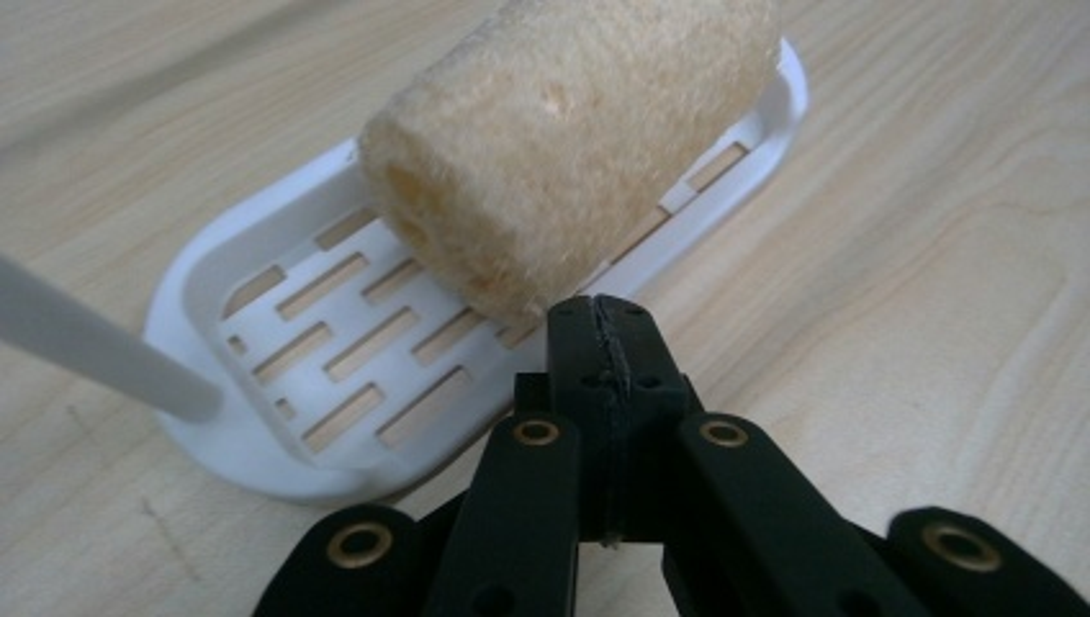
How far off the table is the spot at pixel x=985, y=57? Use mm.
About 0mm.
